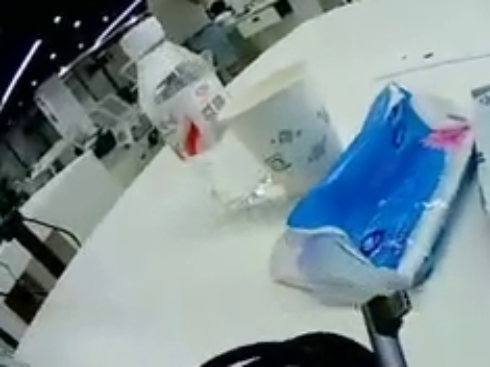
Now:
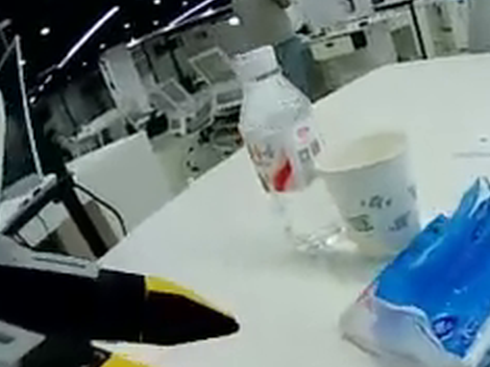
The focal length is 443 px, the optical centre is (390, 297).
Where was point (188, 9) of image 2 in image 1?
[110, 23]
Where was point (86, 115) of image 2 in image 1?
[34, 154]
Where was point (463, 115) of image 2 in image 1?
[384, 43]
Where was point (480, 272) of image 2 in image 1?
[406, 178]
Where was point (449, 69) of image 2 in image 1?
[367, 6]
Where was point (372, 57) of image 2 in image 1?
[298, 20]
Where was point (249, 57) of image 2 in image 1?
[132, 33]
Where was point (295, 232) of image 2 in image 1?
[222, 193]
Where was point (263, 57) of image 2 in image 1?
[146, 28]
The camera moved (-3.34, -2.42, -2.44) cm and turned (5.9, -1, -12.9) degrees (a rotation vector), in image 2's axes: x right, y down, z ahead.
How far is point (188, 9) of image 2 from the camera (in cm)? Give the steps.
Same point in image 1: (110, 23)
Lens distortion: too large to triangulate
Estimated depth: about 474.8 cm
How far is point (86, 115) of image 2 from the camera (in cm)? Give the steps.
Same point in image 1: (34, 154)
Lens distortion: too large to triangulate
Estimated depth: about 486.2 cm
